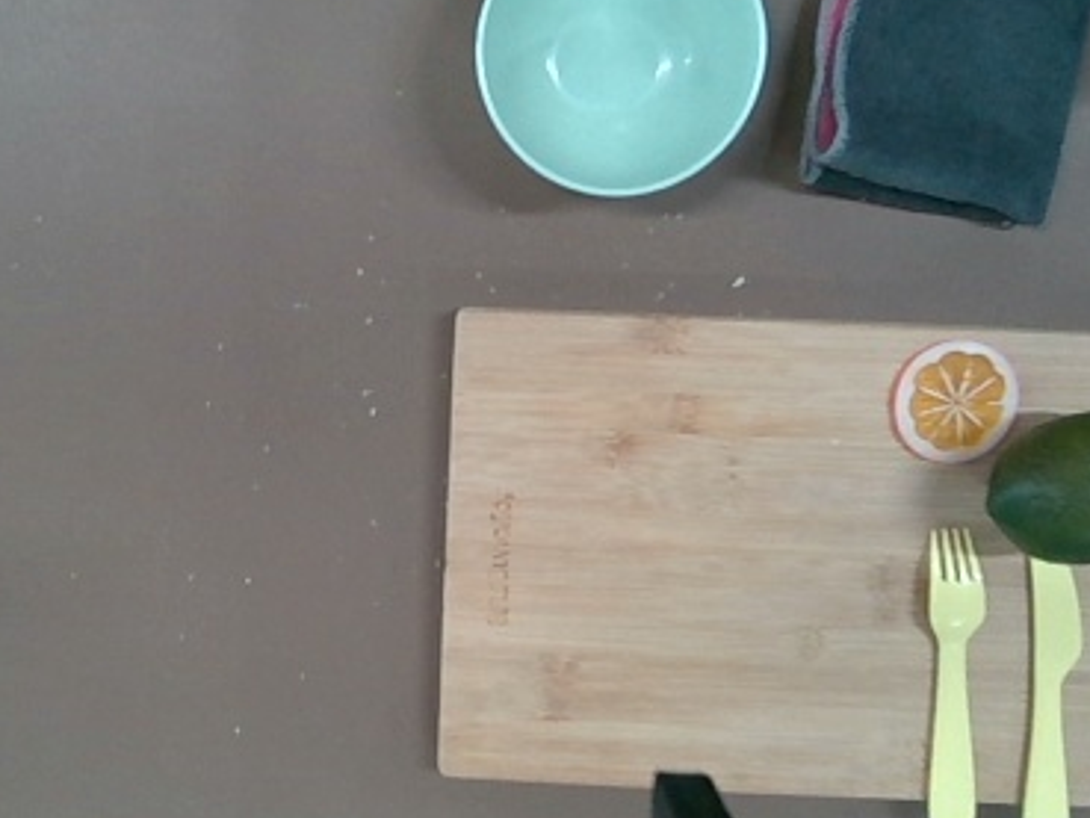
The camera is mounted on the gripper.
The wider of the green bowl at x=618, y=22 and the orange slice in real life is the green bowl.
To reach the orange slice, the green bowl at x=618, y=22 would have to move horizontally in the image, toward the right.
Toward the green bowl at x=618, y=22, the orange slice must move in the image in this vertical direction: up.
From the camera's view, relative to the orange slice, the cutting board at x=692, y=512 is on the left.
